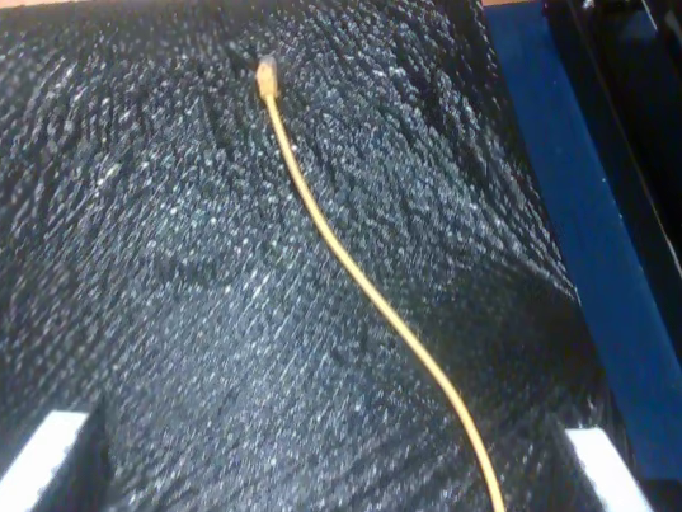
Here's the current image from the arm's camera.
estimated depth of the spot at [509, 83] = 641 millimetres
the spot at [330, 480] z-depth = 480 millimetres
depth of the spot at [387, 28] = 603 millimetres
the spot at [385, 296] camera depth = 527 millimetres
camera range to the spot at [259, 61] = 584 millimetres
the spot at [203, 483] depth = 474 millimetres
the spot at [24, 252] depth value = 520 millimetres
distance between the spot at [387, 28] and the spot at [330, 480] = 342 millimetres
